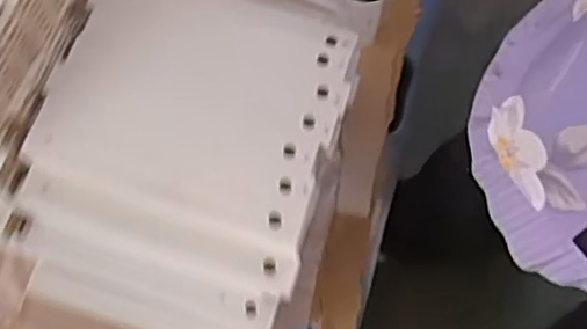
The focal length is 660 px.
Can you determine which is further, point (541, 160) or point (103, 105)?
point (103, 105)

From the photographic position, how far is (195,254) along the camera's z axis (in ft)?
2.550

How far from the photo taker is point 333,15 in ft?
3.882

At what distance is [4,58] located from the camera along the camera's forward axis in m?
0.670

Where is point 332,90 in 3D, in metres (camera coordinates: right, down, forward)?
(0.042, -0.086, 0.797)

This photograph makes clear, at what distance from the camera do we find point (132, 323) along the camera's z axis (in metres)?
0.913

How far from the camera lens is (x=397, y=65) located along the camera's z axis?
1.127 metres

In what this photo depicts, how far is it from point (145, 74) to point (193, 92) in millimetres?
63

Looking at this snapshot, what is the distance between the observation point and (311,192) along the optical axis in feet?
2.459

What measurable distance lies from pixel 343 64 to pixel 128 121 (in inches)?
10.66

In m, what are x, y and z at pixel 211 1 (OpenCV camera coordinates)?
(-0.107, -0.210, 0.852)

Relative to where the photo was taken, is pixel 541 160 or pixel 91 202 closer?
pixel 541 160

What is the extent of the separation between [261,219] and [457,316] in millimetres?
537

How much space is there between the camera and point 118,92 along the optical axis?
780 mm

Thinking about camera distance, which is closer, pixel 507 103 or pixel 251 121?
pixel 507 103

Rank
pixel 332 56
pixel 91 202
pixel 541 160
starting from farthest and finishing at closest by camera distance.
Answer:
1. pixel 332 56
2. pixel 91 202
3. pixel 541 160

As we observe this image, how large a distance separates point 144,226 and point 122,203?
1.62 inches

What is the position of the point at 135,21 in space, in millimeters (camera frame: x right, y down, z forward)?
(-200, -181, 816)

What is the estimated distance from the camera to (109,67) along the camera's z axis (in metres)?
0.787

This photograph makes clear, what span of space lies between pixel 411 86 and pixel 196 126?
0.474m

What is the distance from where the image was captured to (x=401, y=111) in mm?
1115

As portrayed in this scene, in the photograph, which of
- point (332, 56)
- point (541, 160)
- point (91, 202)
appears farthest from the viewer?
point (332, 56)

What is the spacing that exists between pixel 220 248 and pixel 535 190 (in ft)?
1.074
